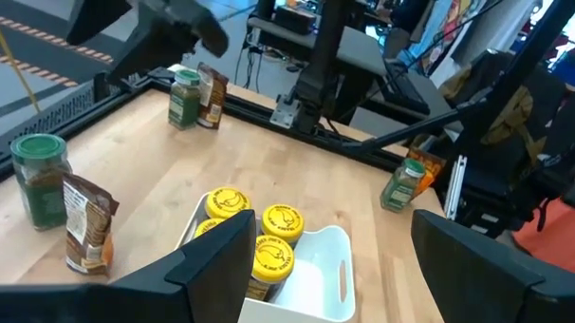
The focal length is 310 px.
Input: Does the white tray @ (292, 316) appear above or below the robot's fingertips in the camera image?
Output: below
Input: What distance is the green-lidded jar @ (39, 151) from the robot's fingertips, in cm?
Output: approximately 34.9 cm
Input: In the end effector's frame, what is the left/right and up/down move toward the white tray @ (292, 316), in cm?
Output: left by 2.2 cm and down by 17.6 cm
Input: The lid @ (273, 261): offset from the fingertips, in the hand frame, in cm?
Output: left by 4.0 cm, down by 12.5 cm and forward by 15.3 cm
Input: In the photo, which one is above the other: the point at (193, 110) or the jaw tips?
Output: the point at (193, 110)
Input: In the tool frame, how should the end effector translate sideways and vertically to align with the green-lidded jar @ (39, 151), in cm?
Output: left by 28.2 cm and down by 2.9 cm
